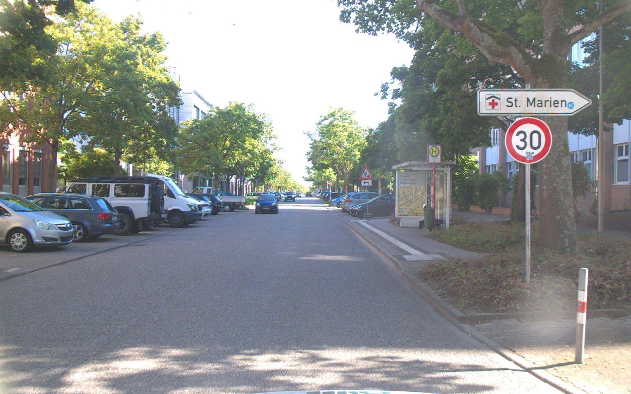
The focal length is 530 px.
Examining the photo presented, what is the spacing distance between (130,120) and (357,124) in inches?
1738

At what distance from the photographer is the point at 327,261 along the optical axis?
1254cm

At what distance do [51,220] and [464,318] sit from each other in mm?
11551

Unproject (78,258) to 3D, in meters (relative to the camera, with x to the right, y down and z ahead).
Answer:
(-5.90, 1.49, 12.90)

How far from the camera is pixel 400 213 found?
22510 mm

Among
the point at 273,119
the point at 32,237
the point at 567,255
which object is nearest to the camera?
the point at 567,255

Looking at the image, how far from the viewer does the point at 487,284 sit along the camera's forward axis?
23.7ft

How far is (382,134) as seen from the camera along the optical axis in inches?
1708

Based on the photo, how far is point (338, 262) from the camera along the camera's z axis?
12.5 m

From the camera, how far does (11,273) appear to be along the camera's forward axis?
33.7ft

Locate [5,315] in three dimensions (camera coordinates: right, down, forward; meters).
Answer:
(-3.98, 1.46, 6.69)

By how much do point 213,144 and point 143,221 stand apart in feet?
116

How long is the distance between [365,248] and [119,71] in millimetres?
19131

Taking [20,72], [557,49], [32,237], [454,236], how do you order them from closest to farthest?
[557,49] < [20,72] < [32,237] < [454,236]

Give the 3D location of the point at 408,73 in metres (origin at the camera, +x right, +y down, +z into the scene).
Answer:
(3.61, -4.73, 21.85)

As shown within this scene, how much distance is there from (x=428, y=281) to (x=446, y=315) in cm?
206

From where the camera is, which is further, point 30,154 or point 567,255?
point 30,154

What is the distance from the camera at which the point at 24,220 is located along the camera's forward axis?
13616 millimetres

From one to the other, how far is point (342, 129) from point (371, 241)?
1931 inches

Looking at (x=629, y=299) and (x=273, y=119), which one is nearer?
(x=629, y=299)

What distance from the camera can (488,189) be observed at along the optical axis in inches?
1415

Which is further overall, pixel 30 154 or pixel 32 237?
pixel 30 154

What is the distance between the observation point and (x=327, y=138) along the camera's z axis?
72.7 meters
